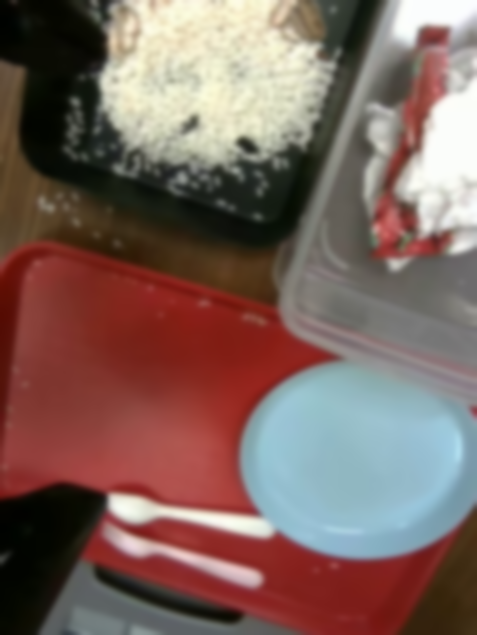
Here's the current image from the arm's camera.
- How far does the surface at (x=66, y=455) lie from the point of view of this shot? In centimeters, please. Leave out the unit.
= 39.9
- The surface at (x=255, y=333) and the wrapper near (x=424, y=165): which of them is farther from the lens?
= surface at (x=255, y=333)
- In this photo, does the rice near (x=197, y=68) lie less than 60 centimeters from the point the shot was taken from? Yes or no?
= Yes
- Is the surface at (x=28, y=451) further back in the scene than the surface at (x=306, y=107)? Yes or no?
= Yes
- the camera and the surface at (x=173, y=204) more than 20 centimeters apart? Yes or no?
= Yes
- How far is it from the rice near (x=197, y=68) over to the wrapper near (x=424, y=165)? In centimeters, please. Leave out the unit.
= 15.5
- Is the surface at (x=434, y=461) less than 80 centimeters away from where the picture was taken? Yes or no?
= Yes
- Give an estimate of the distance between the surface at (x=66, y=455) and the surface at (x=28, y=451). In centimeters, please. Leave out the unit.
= 3.7
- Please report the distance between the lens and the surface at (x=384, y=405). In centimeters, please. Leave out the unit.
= 34.0
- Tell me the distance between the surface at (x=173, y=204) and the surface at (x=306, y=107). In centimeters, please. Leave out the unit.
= 11.0
